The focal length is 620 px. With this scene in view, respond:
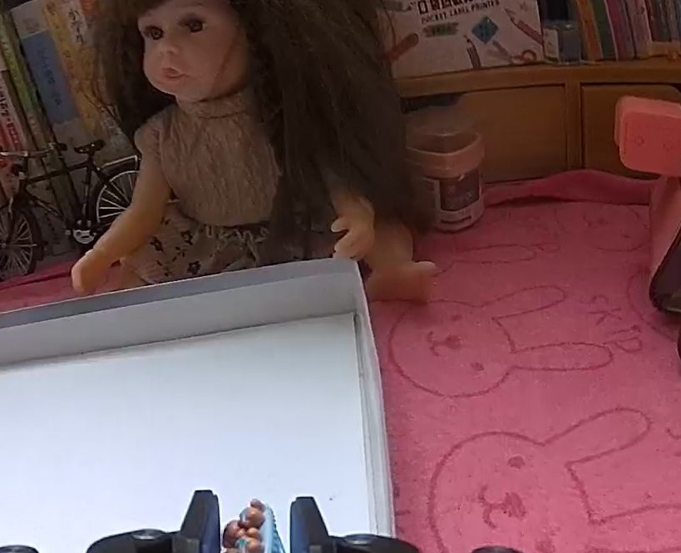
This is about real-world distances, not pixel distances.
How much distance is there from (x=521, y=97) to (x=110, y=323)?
0.309m

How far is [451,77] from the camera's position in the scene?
0.408 metres

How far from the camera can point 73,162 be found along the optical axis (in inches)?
17.60

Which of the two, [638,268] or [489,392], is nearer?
[489,392]

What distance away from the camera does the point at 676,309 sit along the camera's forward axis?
0.930ft

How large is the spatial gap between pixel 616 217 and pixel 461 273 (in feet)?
0.425

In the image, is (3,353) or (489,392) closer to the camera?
(489,392)

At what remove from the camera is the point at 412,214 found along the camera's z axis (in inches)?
14.34

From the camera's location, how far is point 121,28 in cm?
32.4

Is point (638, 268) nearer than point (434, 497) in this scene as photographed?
No

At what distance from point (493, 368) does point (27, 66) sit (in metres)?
0.399

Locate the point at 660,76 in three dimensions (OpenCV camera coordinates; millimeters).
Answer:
(239, -153, 400)

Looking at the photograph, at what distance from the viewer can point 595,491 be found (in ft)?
0.688

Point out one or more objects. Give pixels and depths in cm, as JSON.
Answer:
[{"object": "shallow white box lid", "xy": [128, 310], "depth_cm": 32.2}, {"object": "doll", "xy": [228, 135], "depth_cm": 34.5}]

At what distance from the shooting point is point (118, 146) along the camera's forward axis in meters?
0.446

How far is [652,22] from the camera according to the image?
1.377ft

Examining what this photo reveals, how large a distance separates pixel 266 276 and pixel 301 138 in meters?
0.078

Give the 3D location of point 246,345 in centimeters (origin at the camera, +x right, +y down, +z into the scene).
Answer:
(-4.8, 3.5, 31.4)
